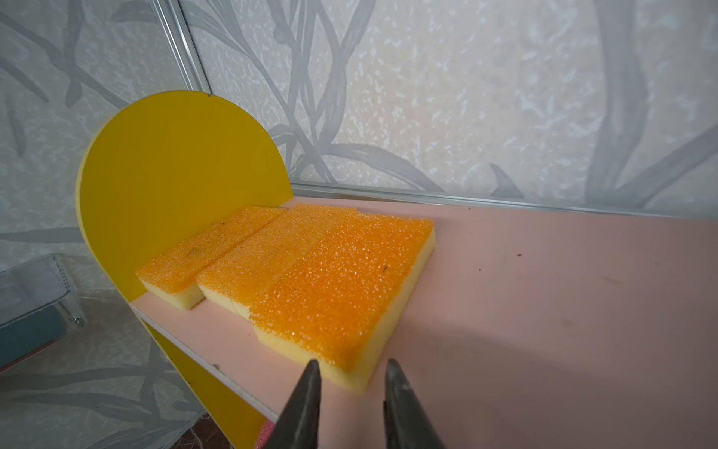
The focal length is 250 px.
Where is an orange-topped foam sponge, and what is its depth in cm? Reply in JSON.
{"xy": [327, 314], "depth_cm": 12.3}
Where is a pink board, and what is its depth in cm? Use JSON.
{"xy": [554, 340], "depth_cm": 11.2}
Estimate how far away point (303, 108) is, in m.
0.383
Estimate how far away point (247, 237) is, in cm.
21.7
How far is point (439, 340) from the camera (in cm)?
12.3
